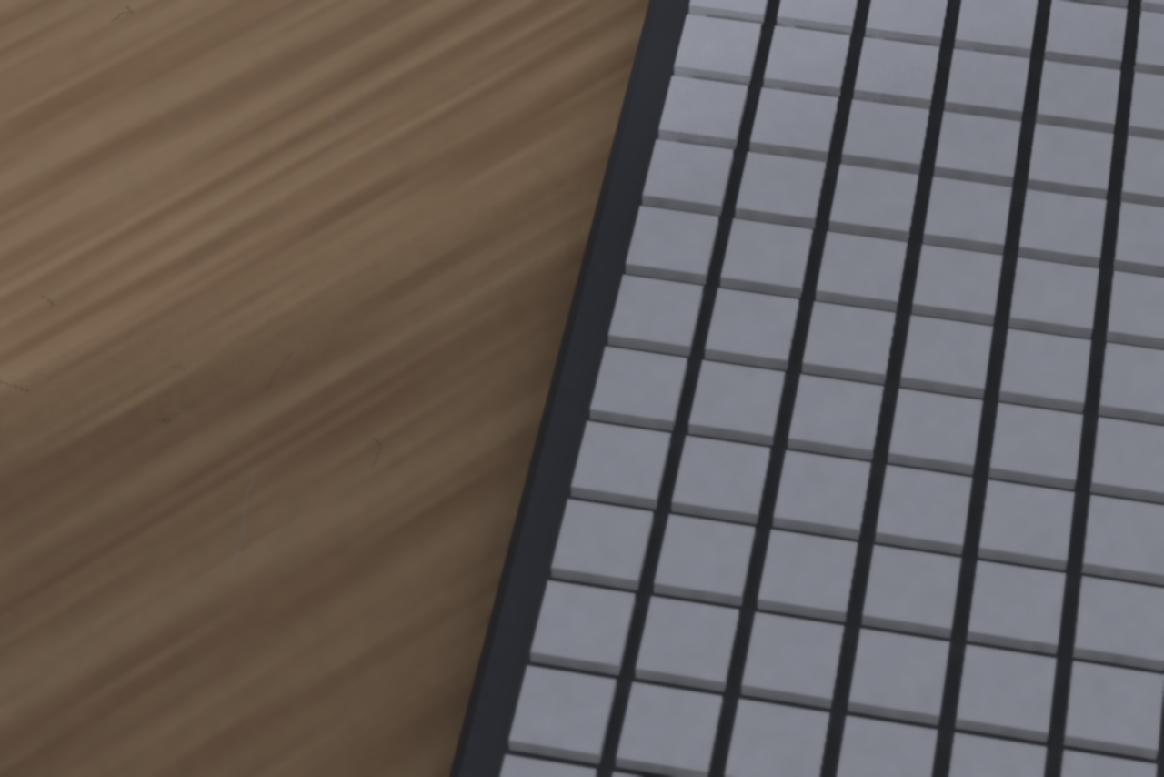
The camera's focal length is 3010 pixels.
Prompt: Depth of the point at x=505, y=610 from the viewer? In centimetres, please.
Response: 54.5

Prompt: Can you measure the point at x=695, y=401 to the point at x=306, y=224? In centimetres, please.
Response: 10.2

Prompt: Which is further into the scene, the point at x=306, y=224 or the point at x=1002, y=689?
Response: point at x=306, y=224

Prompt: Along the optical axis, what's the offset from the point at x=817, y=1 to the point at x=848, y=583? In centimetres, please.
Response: -9.9

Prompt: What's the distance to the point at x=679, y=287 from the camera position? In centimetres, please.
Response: 59.1

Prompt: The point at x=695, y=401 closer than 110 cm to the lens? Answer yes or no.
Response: Yes

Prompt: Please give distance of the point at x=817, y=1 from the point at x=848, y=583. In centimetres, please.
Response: 15.4

